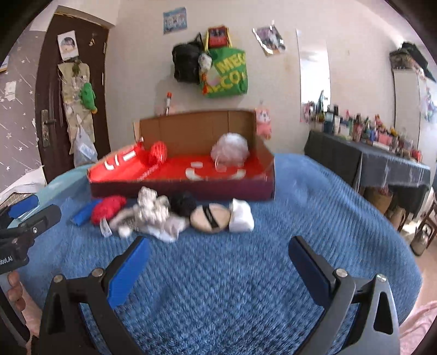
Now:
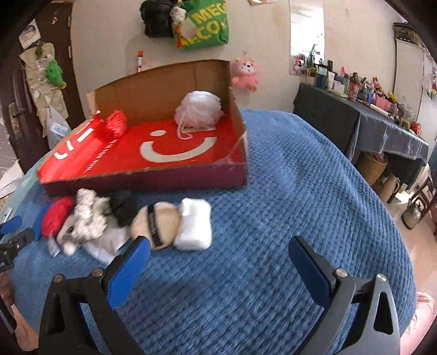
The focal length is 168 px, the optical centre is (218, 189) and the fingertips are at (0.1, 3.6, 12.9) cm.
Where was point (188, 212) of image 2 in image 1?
[236, 208]
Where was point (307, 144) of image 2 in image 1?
[315, 175]
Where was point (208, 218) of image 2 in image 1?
[250, 213]
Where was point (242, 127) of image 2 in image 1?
[271, 156]
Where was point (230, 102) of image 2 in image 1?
[256, 145]
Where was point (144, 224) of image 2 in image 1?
[202, 215]
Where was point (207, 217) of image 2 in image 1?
[249, 212]
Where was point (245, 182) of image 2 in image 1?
[273, 195]
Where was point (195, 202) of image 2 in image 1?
[240, 203]
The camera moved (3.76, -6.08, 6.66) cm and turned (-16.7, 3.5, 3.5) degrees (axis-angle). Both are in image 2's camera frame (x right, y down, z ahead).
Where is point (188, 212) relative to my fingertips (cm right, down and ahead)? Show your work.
Same point in image 1: (236, 208)
Lens distortion: small
With the camera's turn undone = (236, 208) rotated by (16.7, -3.5, -3.5) degrees = (225, 158)
Parallax in y = 158 - 212 = -54 px
Pixels from centre = 158 - 189 = -31 px
Depth = (focal length × move down - pixels from centre × move ahead) / parallax = (168 × (-6.08) - (-31) × 6.66) / (-54) = (-1021.44 - (-206.46)) / (-54) = -814.98 / (-54) = 15.1 cm
Right of the camera = (x - centre x) × depth / focal length = (188 - 218) × 15.1 / 168 = -2.7 cm
Down from the camera = (y - centre y) × depth / focal length = (212 - 189) × 15.1 / 168 = 2.1 cm
From the fingertips = (right, down, depth) - fingertips = (-2.7, 2.1, 15.1) - (0.1, 3.6, 12.9) = (-2.8, -1.5, 2.2) cm
Between the fingers? no
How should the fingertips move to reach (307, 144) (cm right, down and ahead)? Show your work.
Same point in image 1: (315, 175)
Lens distortion: too large to triangulate
Depth by eye ≈ 26.0 cm
Right of the camera ≈ 15.7 cm
Down from the camera ≈ -8.0 cm
From the fingertips = (right, down, depth) - fingertips = (15.7, -8.0, 26.0) - (0.1, 3.6, 12.9) = (15.6, -11.6, 13.1) cm
Between the fingers? no
